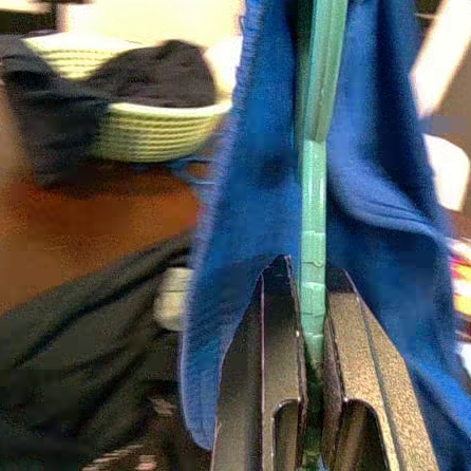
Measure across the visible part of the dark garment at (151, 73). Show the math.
Real size ≈ 16.4 cm
Edges: (92, 73), (210, 73)
Size in the image = 210 − 92 = 118 px
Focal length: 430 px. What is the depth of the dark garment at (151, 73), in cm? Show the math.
Depth = focal length × real size / size in the image = 430 × 16.4 / 118 = 59.8 cm
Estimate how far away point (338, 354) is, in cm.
7.2
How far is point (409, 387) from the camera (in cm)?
6.8
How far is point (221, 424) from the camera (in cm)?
6.4
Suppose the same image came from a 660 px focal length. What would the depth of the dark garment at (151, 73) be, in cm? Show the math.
Depth = focal length × real size / size in the image = 660 × 16.4 / 118 = 91.7 cm
